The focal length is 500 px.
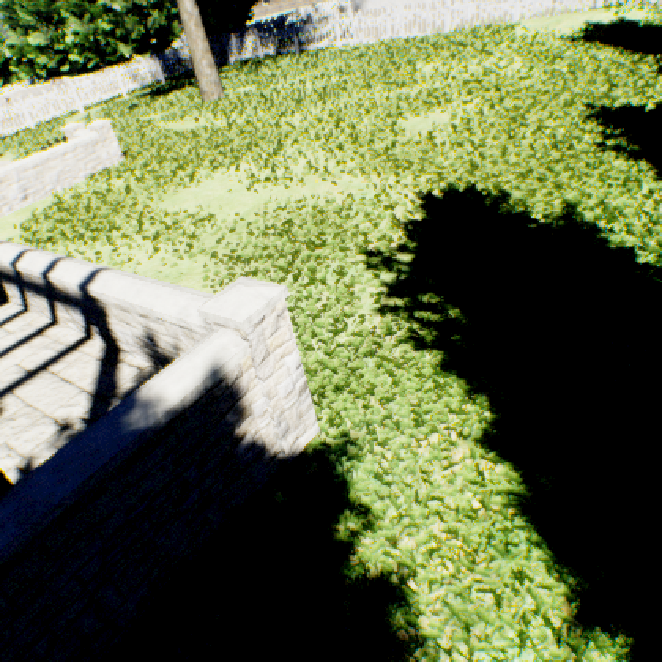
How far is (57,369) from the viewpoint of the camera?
4.86m

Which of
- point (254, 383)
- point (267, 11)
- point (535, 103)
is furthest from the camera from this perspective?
point (267, 11)

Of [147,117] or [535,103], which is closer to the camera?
[535,103]

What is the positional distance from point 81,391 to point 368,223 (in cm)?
488

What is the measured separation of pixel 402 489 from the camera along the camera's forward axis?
399cm

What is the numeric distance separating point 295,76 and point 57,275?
16.3m

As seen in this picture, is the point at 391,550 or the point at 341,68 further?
the point at 341,68

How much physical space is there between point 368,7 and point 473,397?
2356 centimetres

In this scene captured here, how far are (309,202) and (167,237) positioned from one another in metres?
2.43

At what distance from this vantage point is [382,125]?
11.1 m

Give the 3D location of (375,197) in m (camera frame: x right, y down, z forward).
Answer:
(0.71, -2.18, 8.39)

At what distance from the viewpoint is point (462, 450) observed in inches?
171

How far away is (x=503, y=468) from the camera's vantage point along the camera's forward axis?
4109mm

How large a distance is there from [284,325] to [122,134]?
1506 centimetres

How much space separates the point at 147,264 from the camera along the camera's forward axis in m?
7.38

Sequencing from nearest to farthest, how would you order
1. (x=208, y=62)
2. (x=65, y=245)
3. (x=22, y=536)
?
(x=22, y=536) → (x=65, y=245) → (x=208, y=62)

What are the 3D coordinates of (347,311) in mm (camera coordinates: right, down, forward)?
(173, -225, 5864)

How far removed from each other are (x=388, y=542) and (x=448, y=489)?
2.07 feet

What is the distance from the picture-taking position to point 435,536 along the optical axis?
3.69 metres

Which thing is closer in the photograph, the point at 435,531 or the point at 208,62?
the point at 435,531

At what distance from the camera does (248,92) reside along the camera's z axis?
17.8 metres

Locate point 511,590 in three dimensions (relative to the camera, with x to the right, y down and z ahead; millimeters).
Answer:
(1163, 1693, 3398)

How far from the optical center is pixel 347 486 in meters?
4.04
